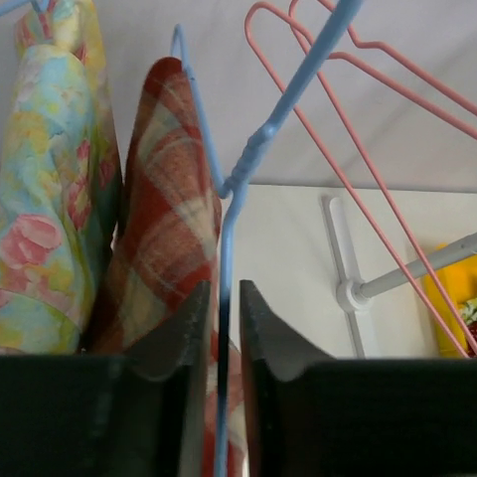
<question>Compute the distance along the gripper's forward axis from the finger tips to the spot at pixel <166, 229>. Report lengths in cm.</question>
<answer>4.3</answer>
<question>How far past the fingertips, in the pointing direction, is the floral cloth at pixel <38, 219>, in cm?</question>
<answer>6.4</answer>
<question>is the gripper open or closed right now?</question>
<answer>It's nearly closed, with just a narrow gap between the fingers.</answer>
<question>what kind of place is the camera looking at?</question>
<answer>a clothes rail by a white wall</answer>
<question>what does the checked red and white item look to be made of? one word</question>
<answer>Fabric</answer>
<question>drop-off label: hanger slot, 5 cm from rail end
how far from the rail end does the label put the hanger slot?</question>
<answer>5 cm</answer>
